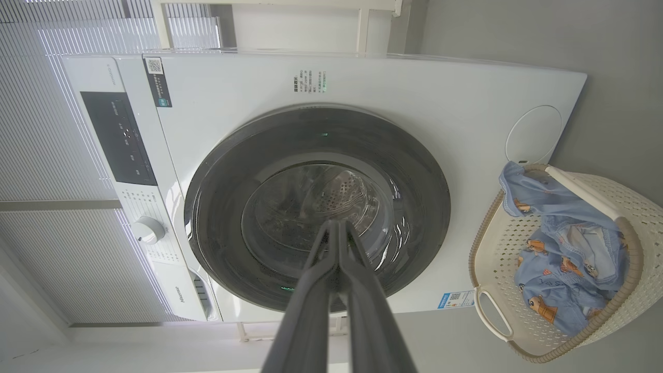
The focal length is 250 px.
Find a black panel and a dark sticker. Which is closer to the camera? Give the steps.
Black panel: at (119, 137), depth ≈ 37.8 cm
Dark sticker: at (158, 80), depth ≈ 33.9 cm
Depths: 33.9 < 37.8
Answer: dark sticker
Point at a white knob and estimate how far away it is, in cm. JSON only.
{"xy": [147, 229], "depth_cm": 45.6}
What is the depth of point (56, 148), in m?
1.111
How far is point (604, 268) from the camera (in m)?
0.326
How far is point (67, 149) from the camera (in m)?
1.117
